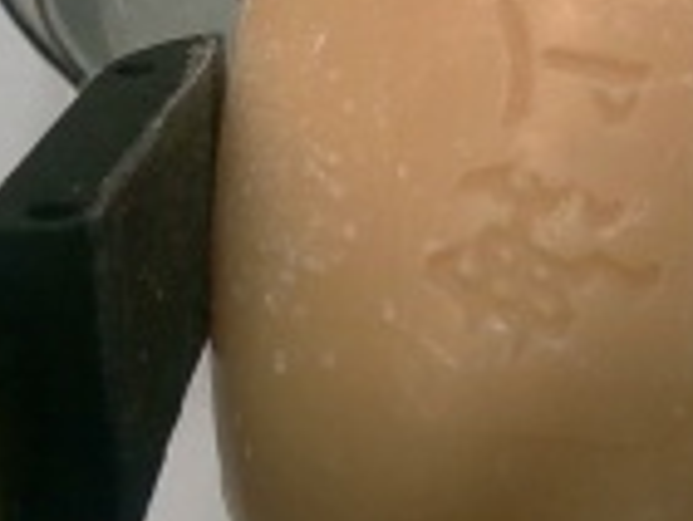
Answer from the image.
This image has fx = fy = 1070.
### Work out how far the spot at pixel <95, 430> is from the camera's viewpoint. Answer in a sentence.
Its depth is about 0.079 m.

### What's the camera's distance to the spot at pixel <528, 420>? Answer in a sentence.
Its depth is about 0.076 m.

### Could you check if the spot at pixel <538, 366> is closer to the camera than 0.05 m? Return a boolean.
False

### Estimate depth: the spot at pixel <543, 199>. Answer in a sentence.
It's 0.075 m away.

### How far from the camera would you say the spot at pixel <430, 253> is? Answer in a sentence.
It's 0.077 m away.

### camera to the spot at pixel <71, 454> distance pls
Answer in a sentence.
Its depth is about 0.080 m.

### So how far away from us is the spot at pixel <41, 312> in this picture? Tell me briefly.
0.075 m or so.

